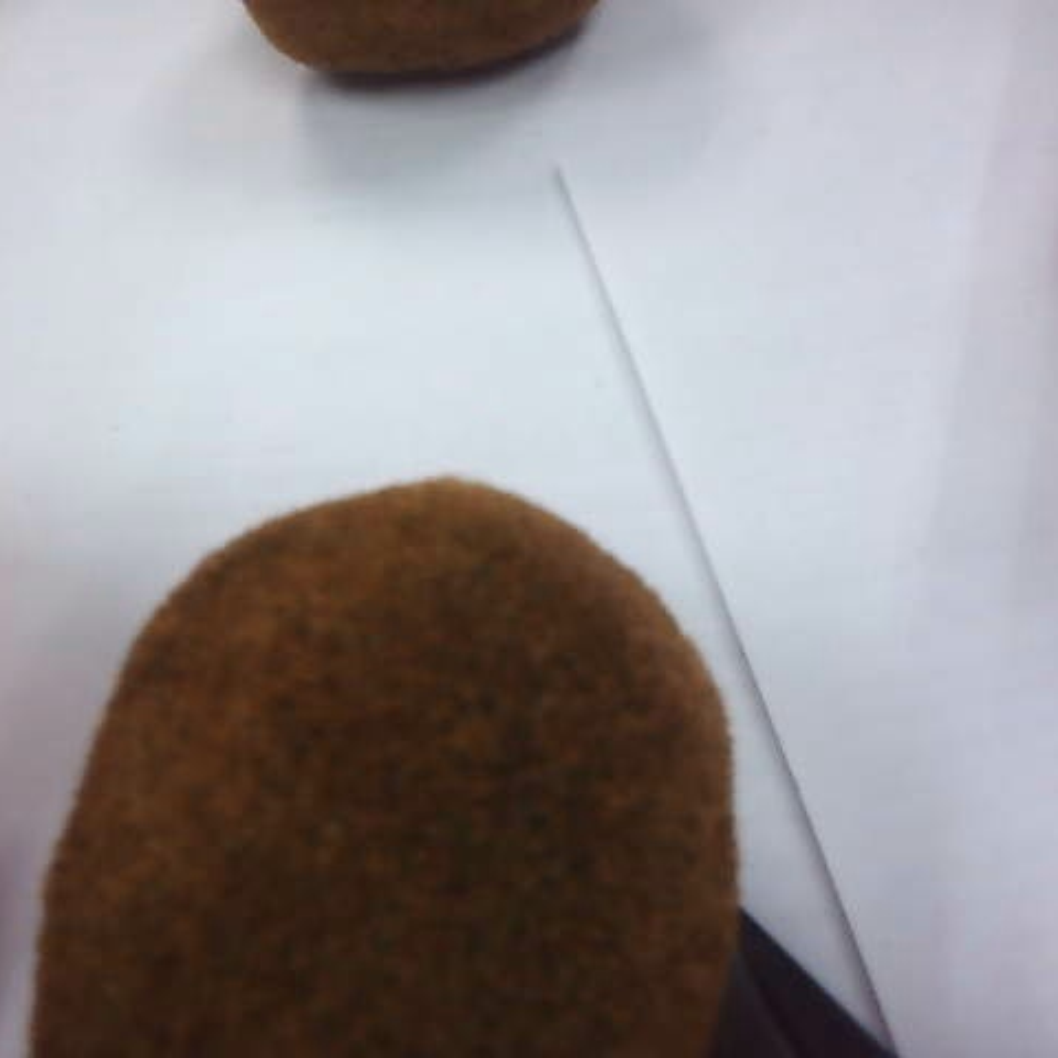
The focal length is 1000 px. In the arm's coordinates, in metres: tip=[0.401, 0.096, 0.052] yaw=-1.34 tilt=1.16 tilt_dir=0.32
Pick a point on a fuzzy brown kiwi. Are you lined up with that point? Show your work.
Fuzzy brown kiwi: at (402, 794)
Going straight down, the gripper lands at: (320, 916)
Error right in the picture ≈ 0.014 m
Error up in the picture ≈ 0.002 m
Picture right, in the arm's axes = (cos(yaw), sin(yaw)) = (cos(-1.34), sin(-1.34)) = (0.229, -0.973)
Picture up, in the arm's axes = (-sin(yaw), cos(yaw)) = (0.973, 0.229)
Move = error right * picture right + error up * picture up = 0.014 * (0.229, -0.973) + 0.002 * (0.973, 0.229) = (0.005, -0.013) m
New position = tip + move = (0.401, 0.096) + (0.005, -0.013) = (0.406, 0.083) m
Distance to move = sqrt(0.005^2 + (-0.013)^2) = 0.014 m
Lined up (within 0.02 m)? 0.014 < 0.02, so yes
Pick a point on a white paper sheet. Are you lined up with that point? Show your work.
White paper sheet: at (245, 329)
Going straight down, the gripper lands at: (320, 916)
Error right in the picture ≈ -0.024 m
Error up in the picture ≈ 0.096 m
Picture right, in the arm's axes = (cos(yaw), sin(yaw)) = (cos(-1.34), sin(-1.34)) = (0.229, -0.973)
Picture up, in the arm's axes = (-sin(yaw), cos(yaw)) = (0.973, 0.229)
Move = error right * picture right + error up * picture up = -0.024 * (0.229, -0.973) + 0.096 * (0.973, 0.229) = (0.088, 0.045) m
New position = tip + move = (0.401, 0.096) + (0.088, 0.045) = (0.489, 0.141) m
Distance to move = sqrt(0.088^2 + 0.045^2) = 0.099 m
Lined up (within 0.02 m)? 0.099 >= 0.02, so no
